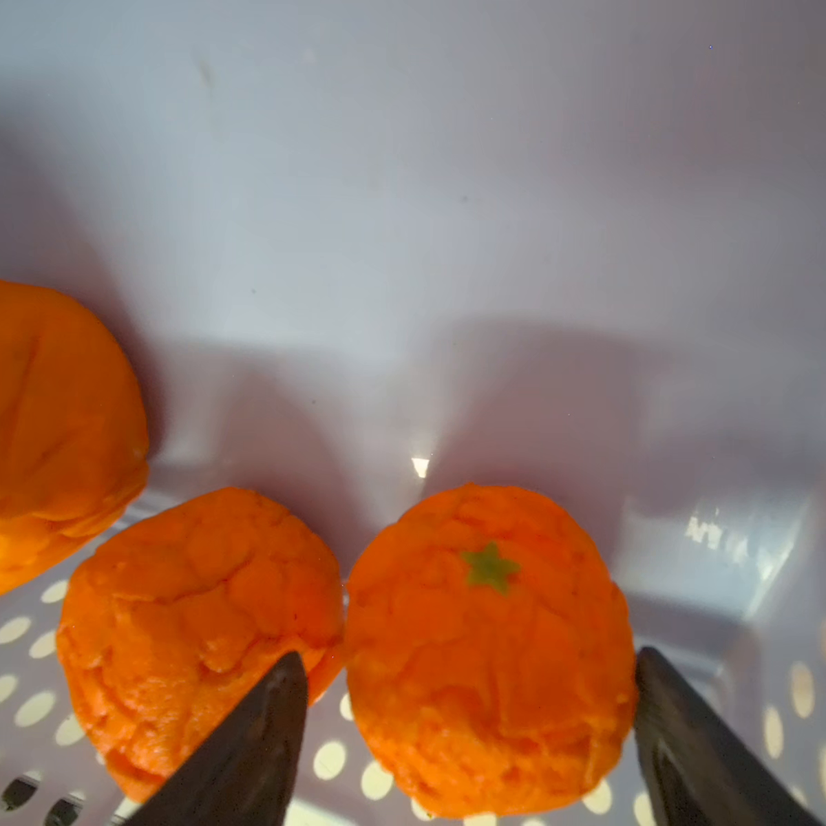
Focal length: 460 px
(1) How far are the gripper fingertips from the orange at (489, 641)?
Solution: 2.5 centimeters from the fingertips.
